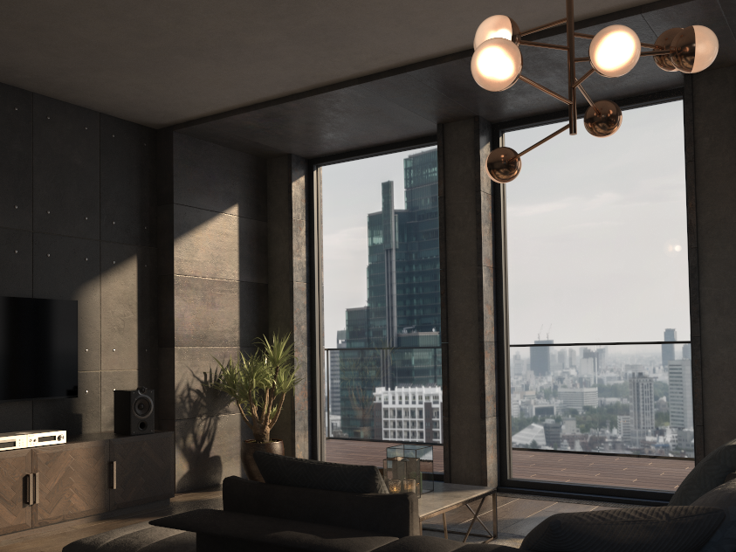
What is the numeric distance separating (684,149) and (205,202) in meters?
3.86

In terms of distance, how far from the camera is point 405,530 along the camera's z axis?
2.29 m

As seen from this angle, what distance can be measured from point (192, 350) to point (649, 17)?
4.22 meters

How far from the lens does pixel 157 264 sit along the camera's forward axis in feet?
21.3

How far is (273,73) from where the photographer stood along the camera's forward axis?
212 inches

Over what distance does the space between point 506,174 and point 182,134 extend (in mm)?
3467

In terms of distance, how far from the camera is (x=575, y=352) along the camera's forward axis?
5978 mm

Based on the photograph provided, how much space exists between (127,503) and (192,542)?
262 centimetres

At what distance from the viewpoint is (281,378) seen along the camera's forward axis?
6.59 m

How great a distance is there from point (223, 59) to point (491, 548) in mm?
3985

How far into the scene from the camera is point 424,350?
6.70 meters

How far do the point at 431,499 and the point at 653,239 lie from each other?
2781mm

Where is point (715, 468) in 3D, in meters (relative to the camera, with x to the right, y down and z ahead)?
(1.26, 0.70, 2.78)

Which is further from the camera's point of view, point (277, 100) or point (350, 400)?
point (350, 400)

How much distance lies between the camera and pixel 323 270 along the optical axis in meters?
7.37

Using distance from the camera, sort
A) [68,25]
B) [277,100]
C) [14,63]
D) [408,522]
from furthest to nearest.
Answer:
[277,100]
[14,63]
[68,25]
[408,522]

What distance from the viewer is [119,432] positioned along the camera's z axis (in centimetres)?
565

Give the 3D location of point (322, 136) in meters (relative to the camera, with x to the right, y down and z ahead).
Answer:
(-0.39, -1.20, 6.77)

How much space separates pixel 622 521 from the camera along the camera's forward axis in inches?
78.2

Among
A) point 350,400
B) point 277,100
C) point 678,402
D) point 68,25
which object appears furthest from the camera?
point 350,400

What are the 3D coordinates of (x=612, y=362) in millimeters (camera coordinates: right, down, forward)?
(1844, 658, 5820)

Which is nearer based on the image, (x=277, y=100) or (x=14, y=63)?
(x=14, y=63)

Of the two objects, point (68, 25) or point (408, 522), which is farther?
point (68, 25)
